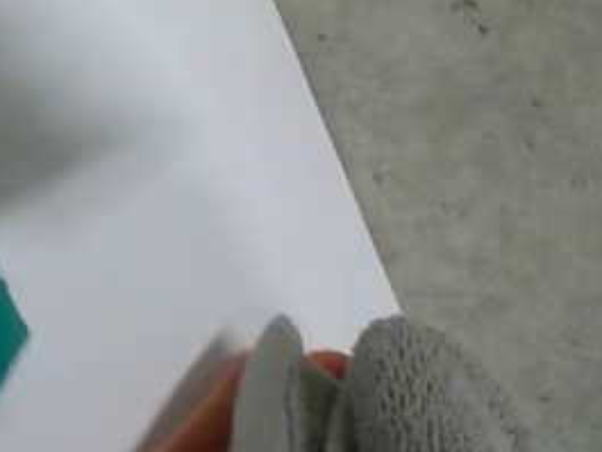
Input: Which one is more in the foreground, the spot at pixel (307, 291) or the spot at pixel (500, 339)? Answer in JSON.
Output: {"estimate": "spot at pixel (307, 291)"}
Input: What's the z-distance of the spot at pixel (587, 89) from the camera in centimetres? Answer in JSON.
Output: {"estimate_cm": 52.8}
Input: Please identify which of the spot at pixel (276, 141) and the spot at pixel (246, 403) is nearest the camera. Answer in JSON.
Output: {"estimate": "spot at pixel (246, 403)"}
Input: 16 cm — is the spot at pixel (287, 362) closer than that to the camera? Answer in JSON.
Output: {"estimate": false}
Input: How far is the spot at pixel (296, 205) from where the picture was taken in centimetres? Answer in JSON.
Output: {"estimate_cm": 46.6}
Input: Any idea how far the spot at pixel (500, 339) is from the spot at pixel (287, 362) in centimetres? Answer in JSON.
Output: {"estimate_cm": 33.9}
Input: How far is the spot at pixel (246, 403) to the spot at pixel (296, 205) in centimetres? Answer in JSON.
Output: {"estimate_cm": 23.1}
